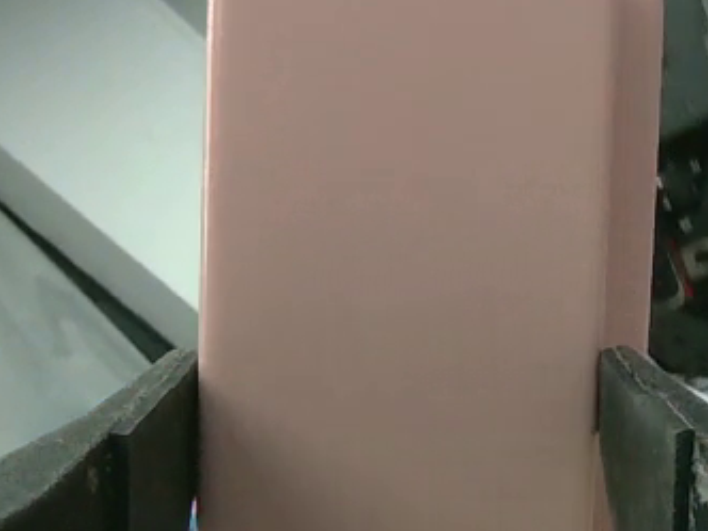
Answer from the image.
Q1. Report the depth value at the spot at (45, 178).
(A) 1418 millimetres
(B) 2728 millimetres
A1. (B)

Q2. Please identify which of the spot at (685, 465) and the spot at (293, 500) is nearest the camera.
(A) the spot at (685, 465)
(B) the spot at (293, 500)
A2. (A)

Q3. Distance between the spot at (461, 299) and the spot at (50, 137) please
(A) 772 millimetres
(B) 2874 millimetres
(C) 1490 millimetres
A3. (B)

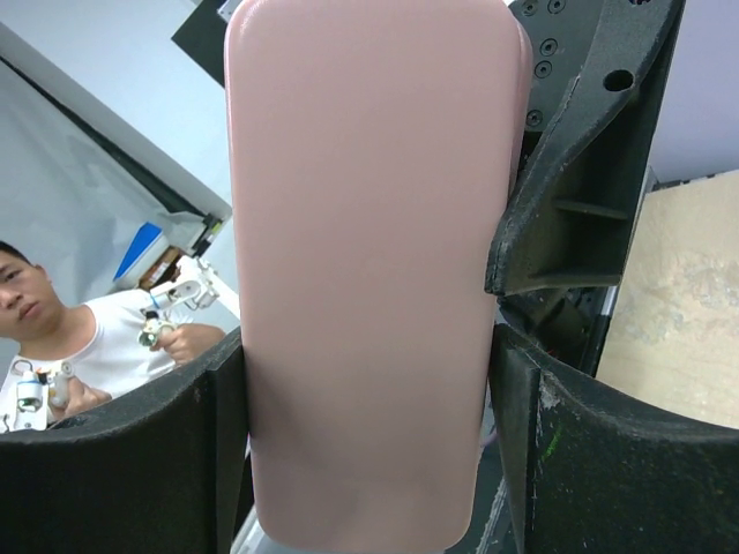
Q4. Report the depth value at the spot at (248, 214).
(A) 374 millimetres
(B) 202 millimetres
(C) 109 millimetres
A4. (C)

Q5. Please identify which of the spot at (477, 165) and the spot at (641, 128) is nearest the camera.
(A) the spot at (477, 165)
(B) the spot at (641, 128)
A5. (A)

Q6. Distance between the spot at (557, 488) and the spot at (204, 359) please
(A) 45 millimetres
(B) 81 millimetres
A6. (B)

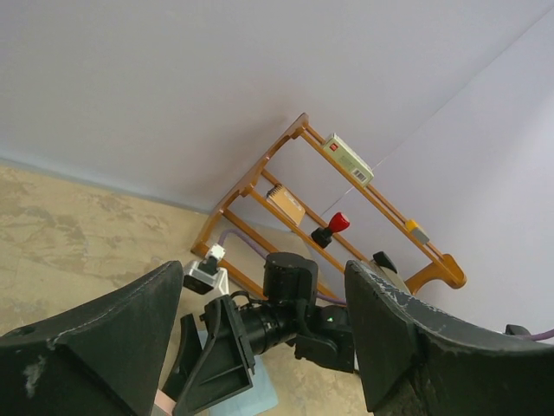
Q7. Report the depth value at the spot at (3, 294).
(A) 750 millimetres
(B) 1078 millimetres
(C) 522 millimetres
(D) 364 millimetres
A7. (D)

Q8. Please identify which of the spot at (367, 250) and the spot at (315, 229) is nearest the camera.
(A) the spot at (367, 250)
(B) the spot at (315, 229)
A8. (B)

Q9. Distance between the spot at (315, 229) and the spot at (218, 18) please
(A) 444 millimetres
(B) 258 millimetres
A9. (A)

